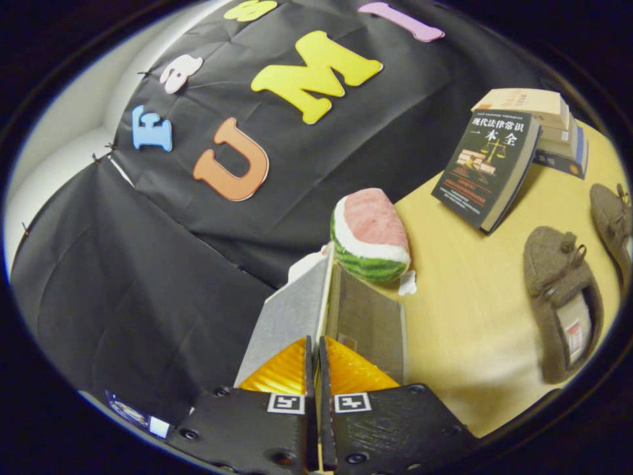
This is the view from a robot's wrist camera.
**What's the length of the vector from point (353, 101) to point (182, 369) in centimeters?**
About 134.8cm

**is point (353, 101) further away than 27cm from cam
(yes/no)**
Yes

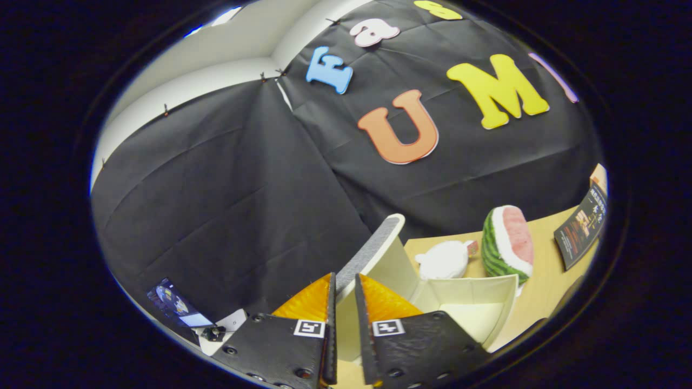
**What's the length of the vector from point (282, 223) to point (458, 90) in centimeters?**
About 98.6cm

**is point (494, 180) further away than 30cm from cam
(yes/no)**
Yes

